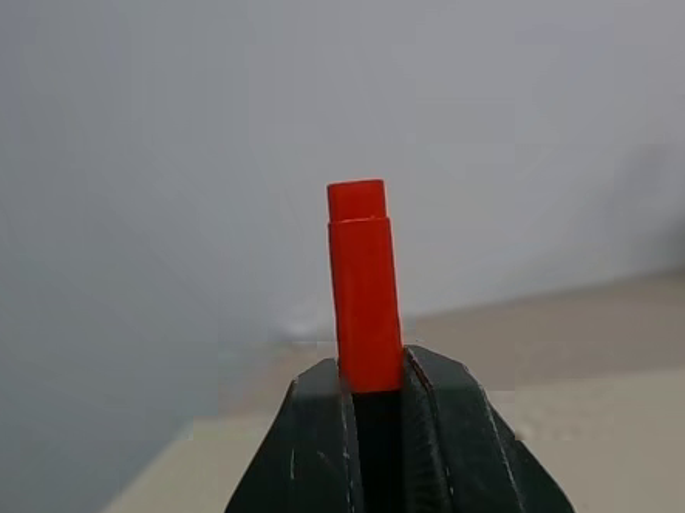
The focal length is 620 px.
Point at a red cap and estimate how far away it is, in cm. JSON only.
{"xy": [362, 277], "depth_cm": 9.4}
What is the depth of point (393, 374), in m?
0.091
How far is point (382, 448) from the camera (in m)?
0.087
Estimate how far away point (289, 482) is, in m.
0.067
